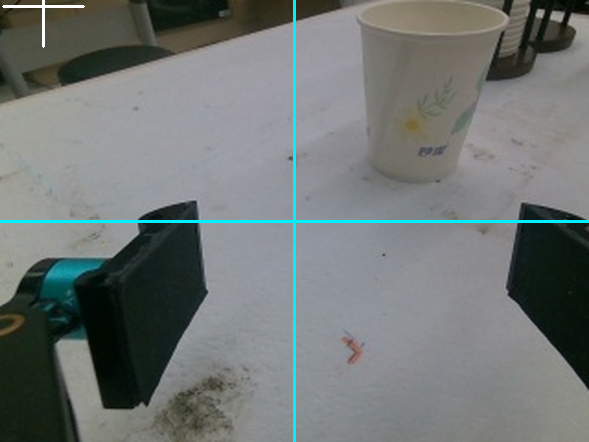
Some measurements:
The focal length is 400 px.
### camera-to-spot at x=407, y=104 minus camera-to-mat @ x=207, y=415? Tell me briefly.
Looks like 6.8 cm.

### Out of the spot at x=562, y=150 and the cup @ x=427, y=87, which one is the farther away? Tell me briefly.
The spot at x=562, y=150, by depth.

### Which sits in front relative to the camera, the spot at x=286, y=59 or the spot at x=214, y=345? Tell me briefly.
Closer: the spot at x=214, y=345

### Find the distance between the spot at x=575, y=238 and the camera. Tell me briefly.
Approximately 7.7 cm.

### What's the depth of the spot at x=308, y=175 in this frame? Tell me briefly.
Close to 23.6 cm.

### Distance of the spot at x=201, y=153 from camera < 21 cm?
no

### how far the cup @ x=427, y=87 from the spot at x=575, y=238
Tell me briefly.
It's about 13.0 cm.

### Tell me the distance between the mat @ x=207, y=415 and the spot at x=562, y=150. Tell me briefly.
~25.3 cm

